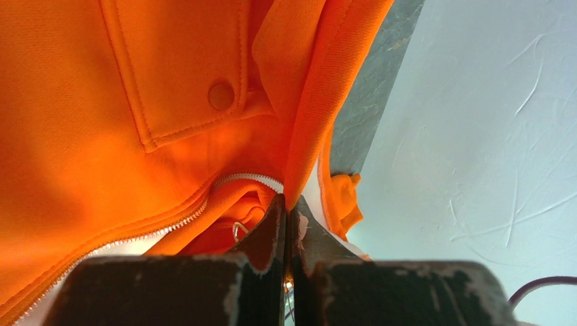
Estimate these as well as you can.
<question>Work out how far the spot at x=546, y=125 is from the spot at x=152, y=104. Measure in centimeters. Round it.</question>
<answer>Looks like 47 cm.</answer>
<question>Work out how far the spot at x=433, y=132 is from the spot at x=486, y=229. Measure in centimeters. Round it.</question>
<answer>Looks like 18 cm.</answer>
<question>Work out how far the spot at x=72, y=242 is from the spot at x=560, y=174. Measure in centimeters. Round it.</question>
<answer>Looks like 53 cm.</answer>
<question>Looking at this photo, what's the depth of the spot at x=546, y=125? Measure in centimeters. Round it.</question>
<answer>It's roughly 38 cm from the lens.</answer>
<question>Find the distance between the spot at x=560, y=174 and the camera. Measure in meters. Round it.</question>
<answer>I'd estimate 0.39 m.</answer>
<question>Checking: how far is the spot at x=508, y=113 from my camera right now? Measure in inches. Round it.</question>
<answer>Approximately 16 in.</answer>
